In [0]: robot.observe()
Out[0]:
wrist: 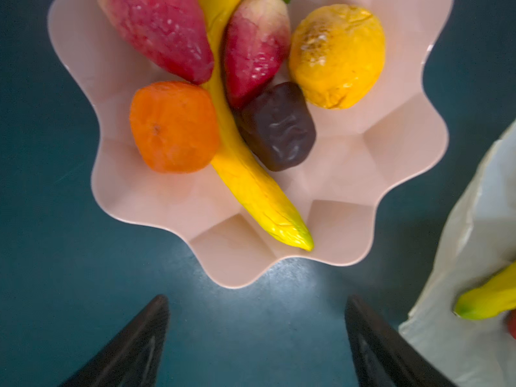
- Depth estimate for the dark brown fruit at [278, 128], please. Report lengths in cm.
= 14.8
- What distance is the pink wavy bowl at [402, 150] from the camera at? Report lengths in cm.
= 17.3
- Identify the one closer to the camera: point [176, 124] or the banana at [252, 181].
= point [176, 124]
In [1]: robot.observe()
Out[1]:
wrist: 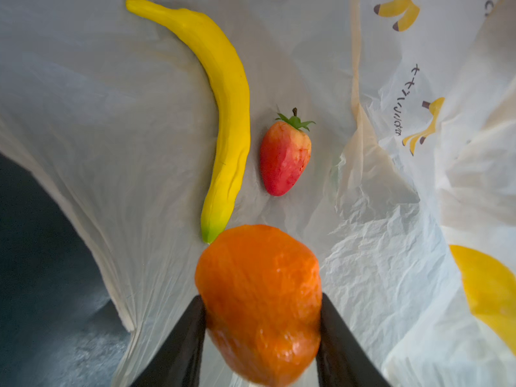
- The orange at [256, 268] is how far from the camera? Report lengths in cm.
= 8.0
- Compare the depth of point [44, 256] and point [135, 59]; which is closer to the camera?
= point [44, 256]
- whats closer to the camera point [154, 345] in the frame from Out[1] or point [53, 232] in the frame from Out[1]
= point [53, 232] in the frame from Out[1]
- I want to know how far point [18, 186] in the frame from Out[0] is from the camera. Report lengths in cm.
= 18.8
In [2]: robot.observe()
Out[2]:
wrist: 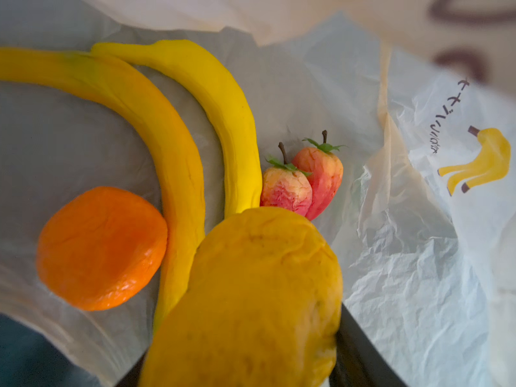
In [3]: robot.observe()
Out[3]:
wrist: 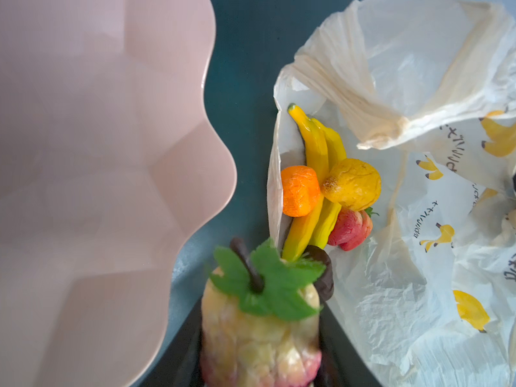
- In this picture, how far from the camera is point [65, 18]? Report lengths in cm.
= 11.2
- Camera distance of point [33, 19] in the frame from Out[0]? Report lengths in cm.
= 16.7
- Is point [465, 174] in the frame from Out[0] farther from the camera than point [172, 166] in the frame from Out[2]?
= Yes.
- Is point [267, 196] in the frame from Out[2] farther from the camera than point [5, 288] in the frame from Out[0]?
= No.
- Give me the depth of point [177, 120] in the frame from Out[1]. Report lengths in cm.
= 18.3
